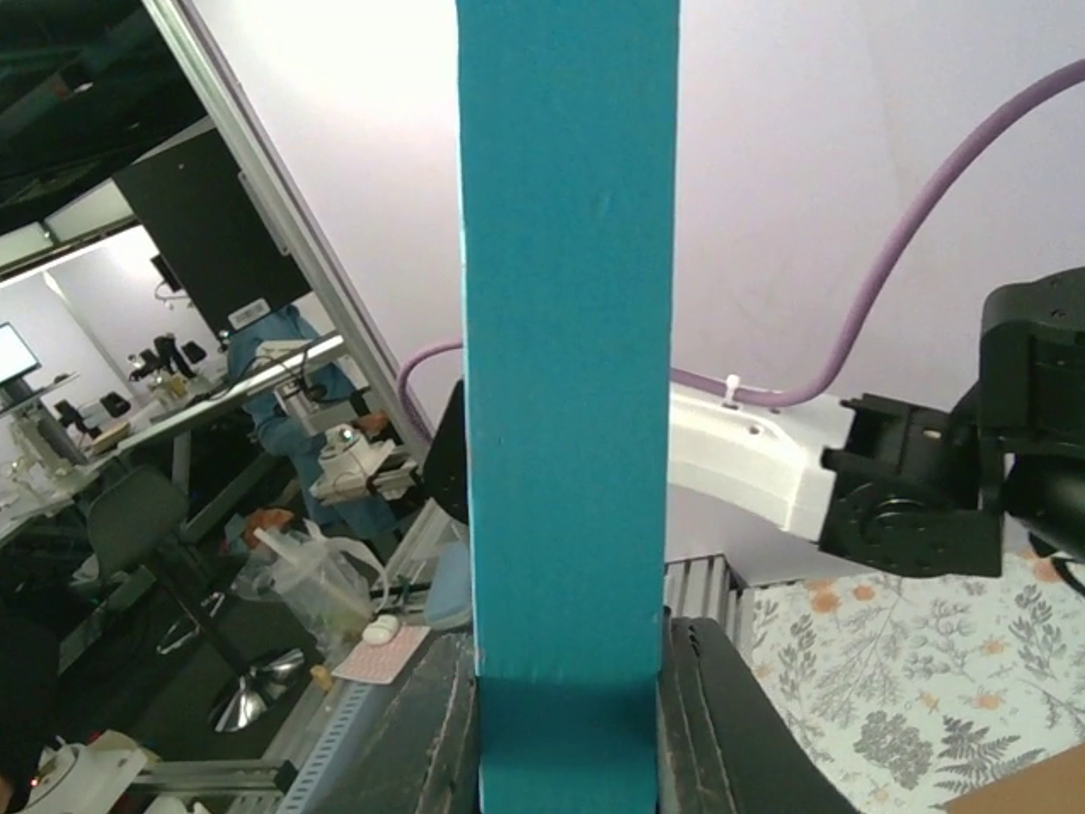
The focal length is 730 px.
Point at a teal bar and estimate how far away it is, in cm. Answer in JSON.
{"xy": [569, 60], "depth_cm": 6.7}
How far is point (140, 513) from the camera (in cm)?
268.6
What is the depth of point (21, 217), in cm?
407.6
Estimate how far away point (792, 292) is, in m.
0.699
